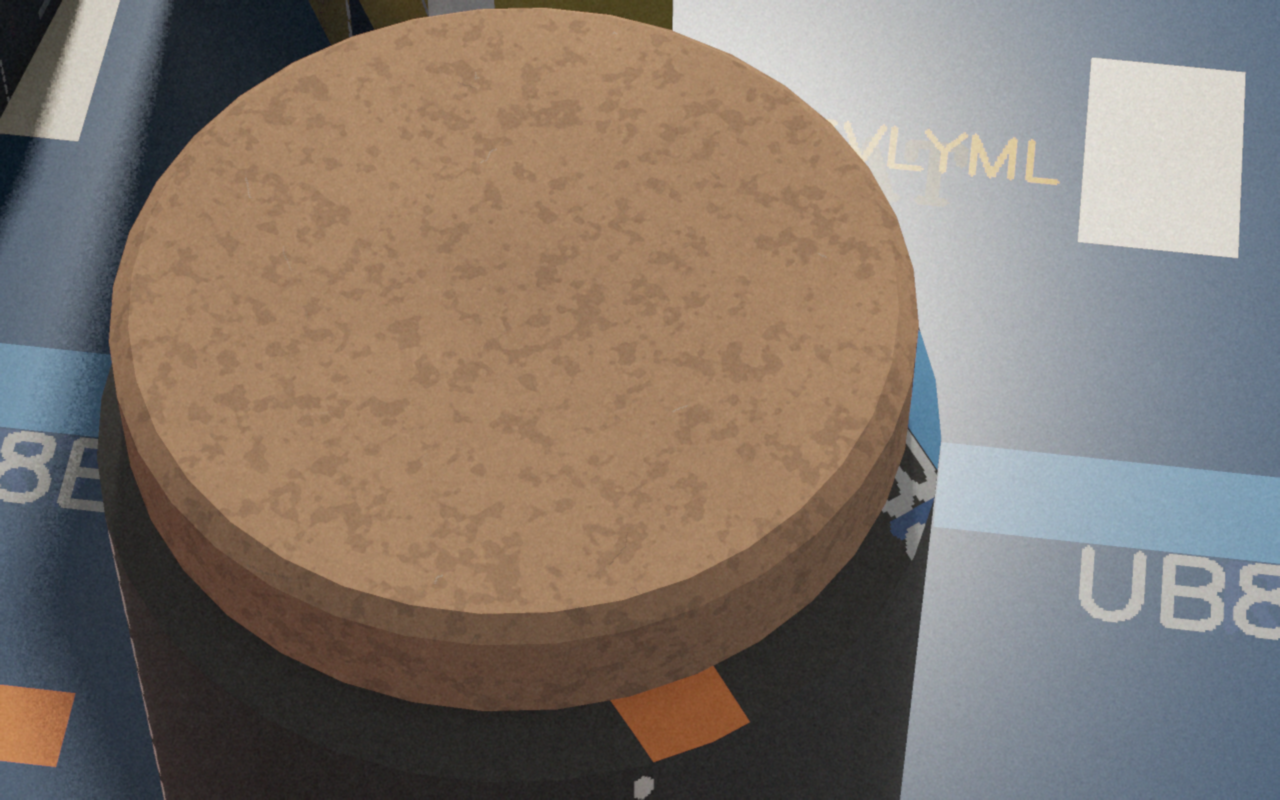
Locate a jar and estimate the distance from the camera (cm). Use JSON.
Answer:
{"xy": [521, 430], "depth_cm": 32.8}

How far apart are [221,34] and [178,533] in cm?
24.5

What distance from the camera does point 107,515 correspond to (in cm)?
34.6

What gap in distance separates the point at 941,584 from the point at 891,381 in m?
0.172

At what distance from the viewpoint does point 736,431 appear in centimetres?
32.8

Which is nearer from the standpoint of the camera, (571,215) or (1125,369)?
(571,215)

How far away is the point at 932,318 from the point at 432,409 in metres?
0.210

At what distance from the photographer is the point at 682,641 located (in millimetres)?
322

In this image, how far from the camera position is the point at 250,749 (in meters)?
0.341

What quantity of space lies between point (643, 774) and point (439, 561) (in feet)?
0.097

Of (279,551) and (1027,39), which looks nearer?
(279,551)

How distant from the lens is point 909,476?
34.6 centimetres

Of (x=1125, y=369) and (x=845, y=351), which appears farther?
(x=1125, y=369)

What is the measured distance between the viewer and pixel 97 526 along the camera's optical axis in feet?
1.663

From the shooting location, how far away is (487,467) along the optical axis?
0.326 m

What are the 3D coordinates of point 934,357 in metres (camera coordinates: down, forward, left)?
(-0.006, 0.525, -0.043)

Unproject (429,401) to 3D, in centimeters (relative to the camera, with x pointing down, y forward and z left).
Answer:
(0.0, 33.0, 1.9)

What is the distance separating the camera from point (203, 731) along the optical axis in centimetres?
34.7
